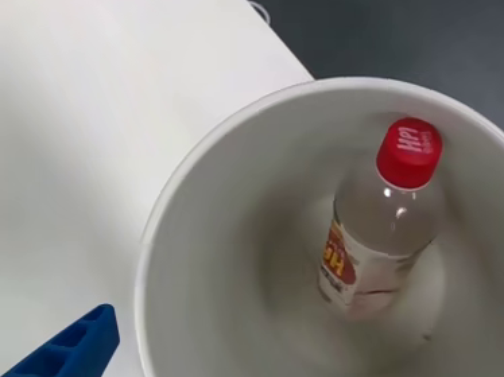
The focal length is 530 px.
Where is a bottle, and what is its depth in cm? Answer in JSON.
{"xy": [380, 221], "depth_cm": 30.6}
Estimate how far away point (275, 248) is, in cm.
45.6
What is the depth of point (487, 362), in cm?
31.0
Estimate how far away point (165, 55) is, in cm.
52.4
